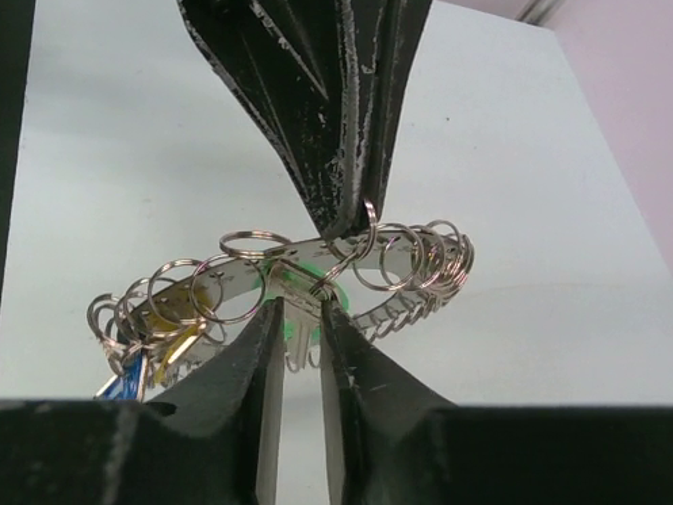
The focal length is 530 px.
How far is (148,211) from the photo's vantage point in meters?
0.409

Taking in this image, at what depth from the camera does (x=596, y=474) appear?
3.3 centimetres

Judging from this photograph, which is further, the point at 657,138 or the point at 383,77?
the point at 657,138

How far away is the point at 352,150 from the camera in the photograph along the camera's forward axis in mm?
137

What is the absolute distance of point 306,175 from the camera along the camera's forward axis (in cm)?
14.7

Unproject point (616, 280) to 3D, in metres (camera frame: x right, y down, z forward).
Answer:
(0.308, 0.031, 0.598)

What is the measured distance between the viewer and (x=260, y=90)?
0.492ft

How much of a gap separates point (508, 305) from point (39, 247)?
16.14 inches

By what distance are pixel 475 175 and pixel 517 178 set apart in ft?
0.200

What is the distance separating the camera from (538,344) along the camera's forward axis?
510 mm

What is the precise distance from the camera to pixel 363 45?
128 mm

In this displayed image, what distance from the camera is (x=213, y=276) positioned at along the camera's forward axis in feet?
0.540

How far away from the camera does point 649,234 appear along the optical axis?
0.660 metres

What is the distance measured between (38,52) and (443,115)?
41.7cm

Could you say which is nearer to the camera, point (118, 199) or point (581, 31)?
point (118, 199)

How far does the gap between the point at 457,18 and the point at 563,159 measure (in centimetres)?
23.7

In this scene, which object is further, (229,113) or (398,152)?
(398,152)

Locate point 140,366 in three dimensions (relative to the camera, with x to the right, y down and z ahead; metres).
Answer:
(-0.064, 0.037, 0.169)

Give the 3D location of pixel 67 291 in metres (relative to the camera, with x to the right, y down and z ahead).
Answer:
(-0.188, 0.027, 0.358)

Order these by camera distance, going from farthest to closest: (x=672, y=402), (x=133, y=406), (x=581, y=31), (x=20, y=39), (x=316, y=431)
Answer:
(x=581, y=31)
(x=672, y=402)
(x=20, y=39)
(x=316, y=431)
(x=133, y=406)

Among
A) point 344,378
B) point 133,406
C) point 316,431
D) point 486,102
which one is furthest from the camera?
point 486,102

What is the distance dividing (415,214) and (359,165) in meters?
0.391

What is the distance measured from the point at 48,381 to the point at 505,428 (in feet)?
1.185
